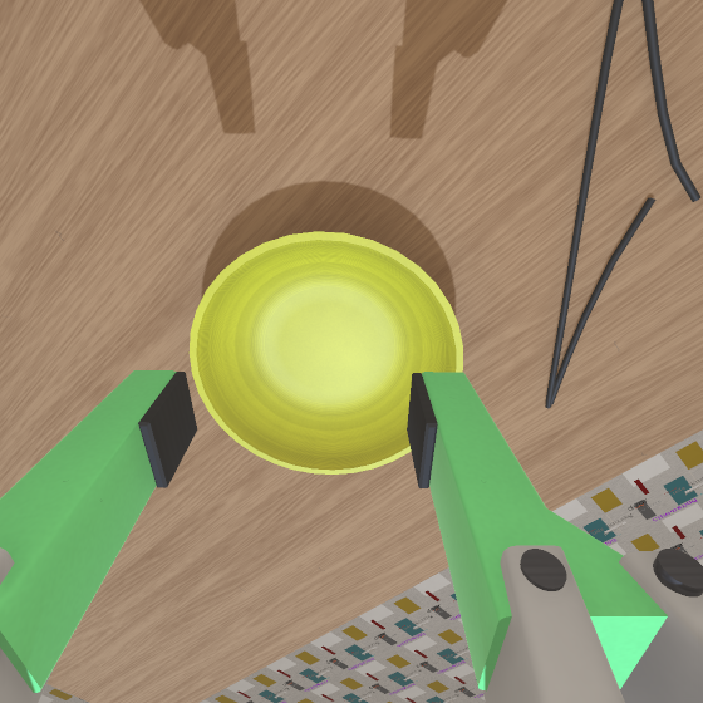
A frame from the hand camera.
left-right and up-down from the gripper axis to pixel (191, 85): left by 48 mm, up by 70 mm
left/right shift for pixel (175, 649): left by 127 mm
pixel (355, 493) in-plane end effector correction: right by 15 mm, down by 135 mm
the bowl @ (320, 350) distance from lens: 192 mm
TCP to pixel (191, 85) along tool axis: 105 mm
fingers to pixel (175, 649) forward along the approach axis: 98 mm
